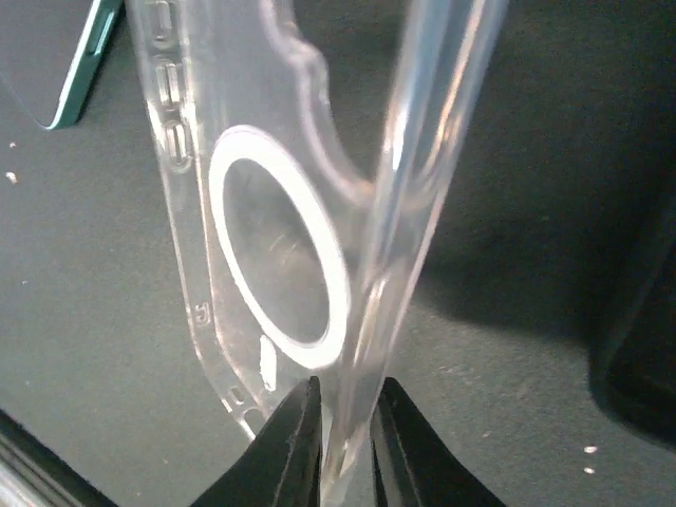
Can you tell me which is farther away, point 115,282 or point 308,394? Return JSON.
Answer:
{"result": "point 115,282"}
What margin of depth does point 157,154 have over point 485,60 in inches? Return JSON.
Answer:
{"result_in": 2.1}
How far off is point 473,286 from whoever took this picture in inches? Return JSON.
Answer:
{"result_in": 3.9}
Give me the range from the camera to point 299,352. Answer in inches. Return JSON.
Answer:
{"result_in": 5.1}
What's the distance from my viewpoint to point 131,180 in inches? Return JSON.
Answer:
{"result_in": 5.8}
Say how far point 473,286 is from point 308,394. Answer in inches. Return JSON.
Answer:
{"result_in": 1.9}
